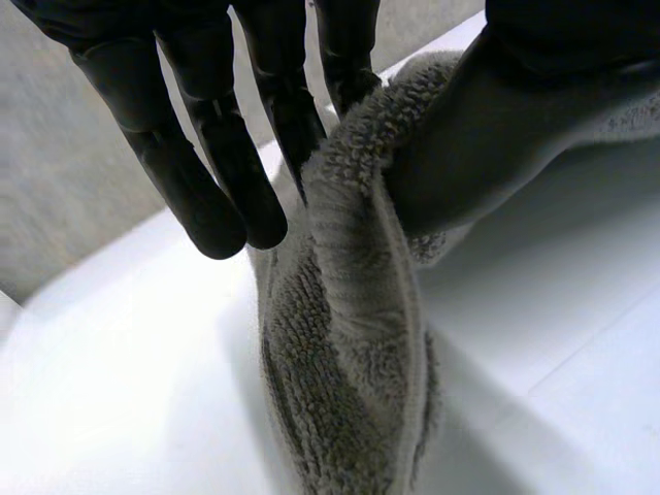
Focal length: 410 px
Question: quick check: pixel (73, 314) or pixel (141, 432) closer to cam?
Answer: pixel (141, 432)

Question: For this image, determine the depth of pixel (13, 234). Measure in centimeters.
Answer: roughly 53.6 cm

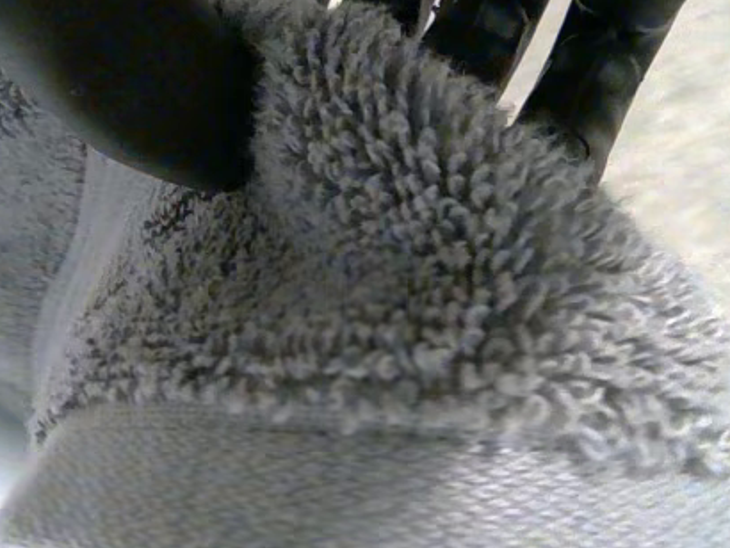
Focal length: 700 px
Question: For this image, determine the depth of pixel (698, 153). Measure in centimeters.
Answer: roughly 61.6 cm

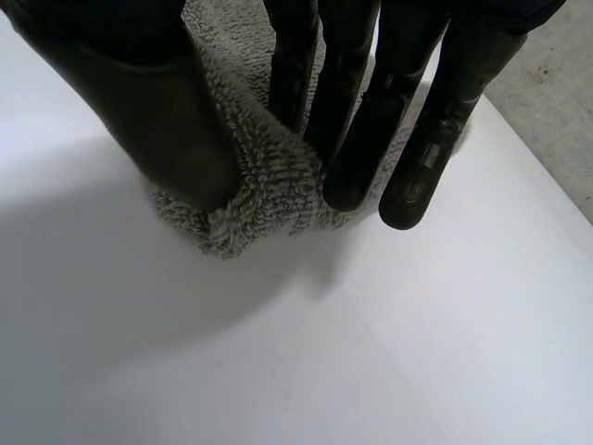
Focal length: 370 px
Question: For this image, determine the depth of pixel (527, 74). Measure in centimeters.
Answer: roughly 54.0 cm

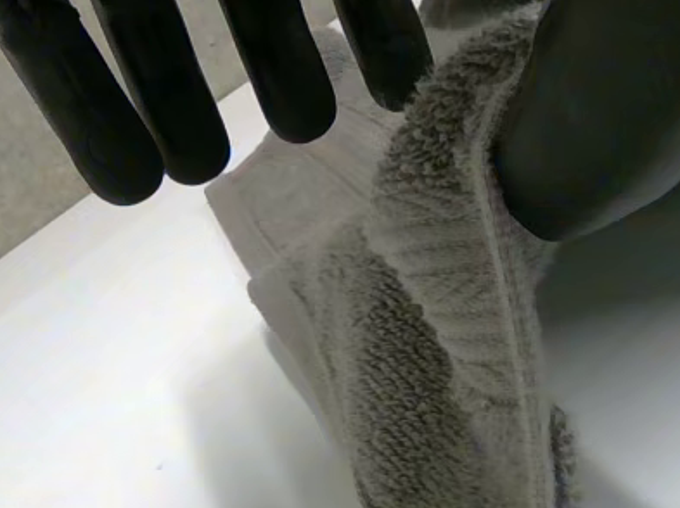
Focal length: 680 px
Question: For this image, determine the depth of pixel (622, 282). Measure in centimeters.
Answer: roughly 22.2 cm

